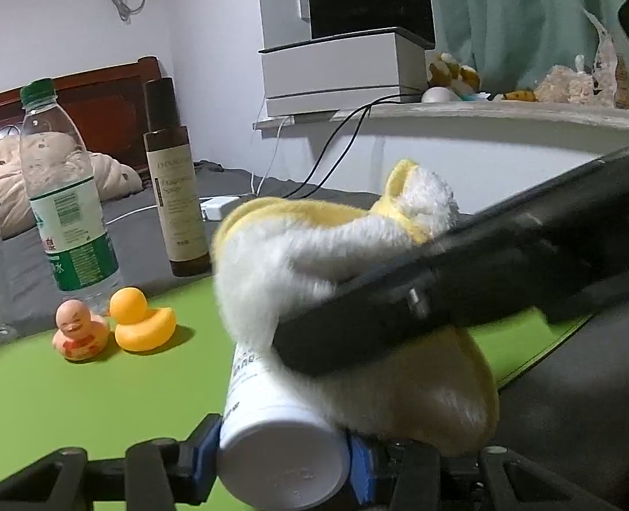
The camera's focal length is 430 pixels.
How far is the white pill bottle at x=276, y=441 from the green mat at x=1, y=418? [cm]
20.1 centimeters
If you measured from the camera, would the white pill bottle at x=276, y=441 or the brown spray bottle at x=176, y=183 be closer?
the white pill bottle
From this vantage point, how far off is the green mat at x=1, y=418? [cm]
19.4 centimeters
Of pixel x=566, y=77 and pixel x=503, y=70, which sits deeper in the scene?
pixel x=503, y=70
